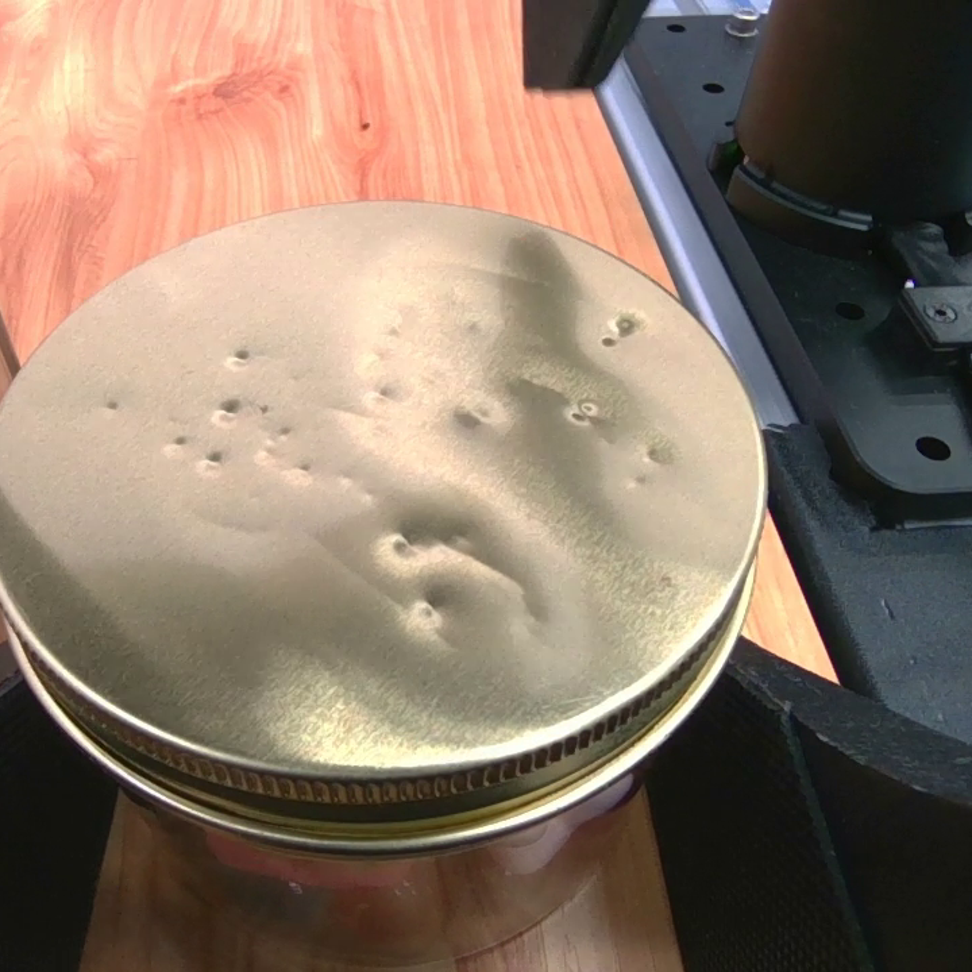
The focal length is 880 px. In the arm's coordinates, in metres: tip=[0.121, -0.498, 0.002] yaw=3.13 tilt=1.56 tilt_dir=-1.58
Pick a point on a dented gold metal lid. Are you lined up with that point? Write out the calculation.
Dented gold metal lid: at (371, 477)
Going straight down, the gripper lands at: (383, 606)
Error right in the picture ~ 0.001 m
Error up in the picture ~ -0.023 m (measured parallel to the ground, though from here the point appears above the landing spot)
Picture right, in the arm's axes = (cos(yaw), sin(yaw)) = (cos(3.13), sin(3.13)) = (-1.000, 0.012)
Picture up, in the arm's axes = (-sin(yaw), cos(yaw)) = (-0.012, -1.000)
Move = error right * picture right + error up * picture up = 0.001 * (-1.000, 0.012) + (-0.023) * (-0.012, -1.000) = (-0.001, 0.023) m
Target = tip + move = (0.121, -0.498) + (-0.001, 0.023) = (0.120, -0.475) m
Distance to move = sqrt((-0.001)**2 + 0.023**2) = 0.023 m
Lined up (within 0.02 m)? 0.023 >= 0.02, so no
